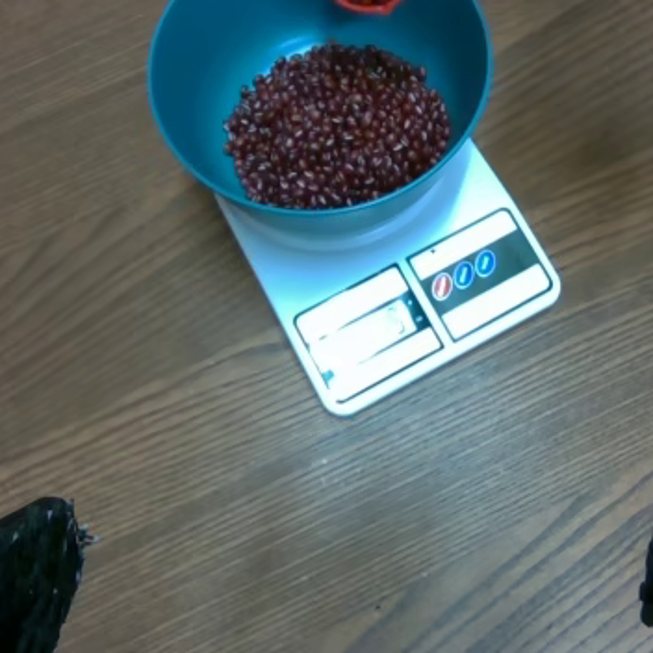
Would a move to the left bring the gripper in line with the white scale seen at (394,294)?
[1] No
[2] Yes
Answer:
1
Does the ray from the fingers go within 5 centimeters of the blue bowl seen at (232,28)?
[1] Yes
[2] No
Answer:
2
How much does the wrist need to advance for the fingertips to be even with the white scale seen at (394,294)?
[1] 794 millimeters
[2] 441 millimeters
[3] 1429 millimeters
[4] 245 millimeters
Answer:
4
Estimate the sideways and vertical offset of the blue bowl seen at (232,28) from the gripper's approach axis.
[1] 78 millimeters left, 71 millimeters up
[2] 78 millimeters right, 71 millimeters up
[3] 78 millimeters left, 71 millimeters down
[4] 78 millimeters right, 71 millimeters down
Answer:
1
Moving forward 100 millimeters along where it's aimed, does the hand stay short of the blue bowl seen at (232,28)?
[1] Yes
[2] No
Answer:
1
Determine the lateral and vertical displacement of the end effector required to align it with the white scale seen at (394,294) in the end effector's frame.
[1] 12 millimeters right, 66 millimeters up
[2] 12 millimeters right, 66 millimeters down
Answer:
2
